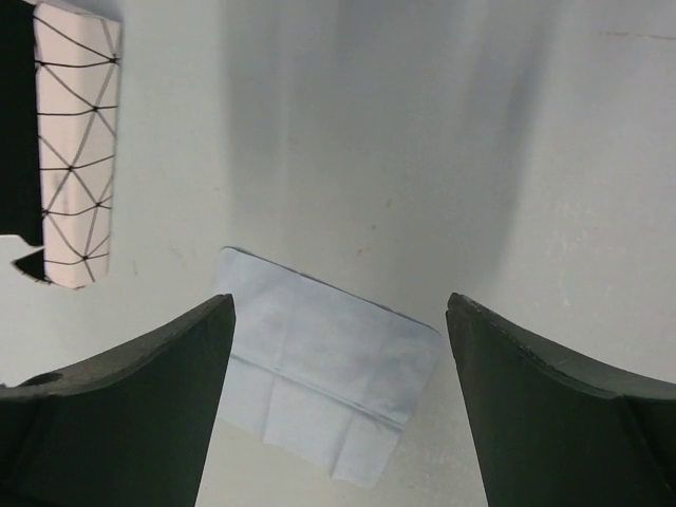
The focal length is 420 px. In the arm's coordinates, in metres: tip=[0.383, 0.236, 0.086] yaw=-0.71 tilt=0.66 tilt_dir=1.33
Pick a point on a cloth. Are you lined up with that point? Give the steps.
Cloth: pixel (330, 369)
Going straight down, the gripper lands at: (381, 240)
Gap right in the image: about -0.031 m
Gap up in the image: about -0.083 m
Image right, in the arm's axes = (cos(yaw), sin(yaw)) = (cos(-0.71), sin(-0.71)) = (0.758, -0.652)
Image up, in the arm's axes = (-sin(yaw), cos(yaw)) = (0.652, 0.758)
Move = gap right * image right + gap up * image up = -0.031 * (0.758, -0.652) + (-0.083) * (0.652, 0.758) = (-0.078, -0.043) m
New position = tip + move = (0.383, 0.236) + (-0.078, -0.043) = (0.305, 0.193) m
Distance to move = sqrt((-0.078)^2 + (-0.043)^2) = 0.089 m
Lined up (within 0.02 m)? 0.089 >= 0.02, so no
